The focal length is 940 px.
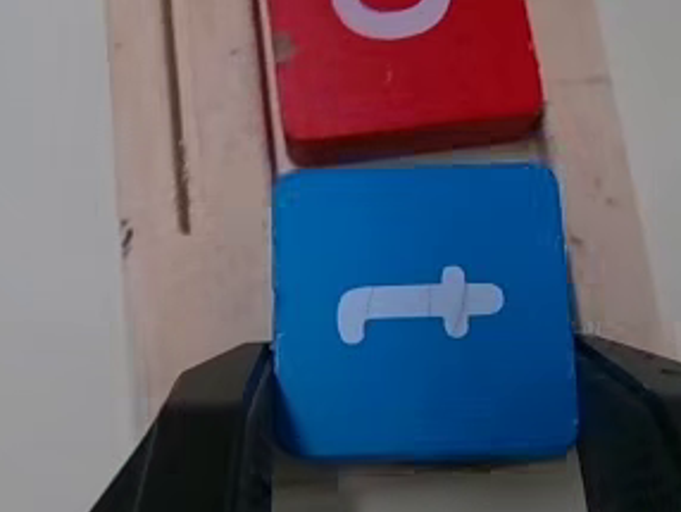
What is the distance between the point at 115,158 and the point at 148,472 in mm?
53

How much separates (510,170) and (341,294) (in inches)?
0.82

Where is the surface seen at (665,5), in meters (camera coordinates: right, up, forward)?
(0.041, 0.032, 0.121)

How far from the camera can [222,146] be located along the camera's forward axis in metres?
0.11

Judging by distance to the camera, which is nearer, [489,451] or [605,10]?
[489,451]

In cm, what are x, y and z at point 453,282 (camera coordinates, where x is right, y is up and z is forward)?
(1.1, -0.3, 9.1)

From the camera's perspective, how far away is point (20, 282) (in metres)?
0.11

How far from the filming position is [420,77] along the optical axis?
102 millimetres

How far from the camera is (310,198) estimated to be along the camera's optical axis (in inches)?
3.65

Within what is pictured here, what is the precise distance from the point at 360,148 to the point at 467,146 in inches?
0.49

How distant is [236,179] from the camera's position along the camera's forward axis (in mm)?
110

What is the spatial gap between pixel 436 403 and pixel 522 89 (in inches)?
1.43

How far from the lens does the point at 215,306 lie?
10.6 cm

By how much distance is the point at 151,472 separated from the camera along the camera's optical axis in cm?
7.1

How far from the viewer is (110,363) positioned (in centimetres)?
11.0

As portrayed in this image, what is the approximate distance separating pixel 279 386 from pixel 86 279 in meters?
0.04

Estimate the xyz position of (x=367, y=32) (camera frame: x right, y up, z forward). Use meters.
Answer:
(0.003, 0.024, 0.103)

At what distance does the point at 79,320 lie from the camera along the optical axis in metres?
0.11
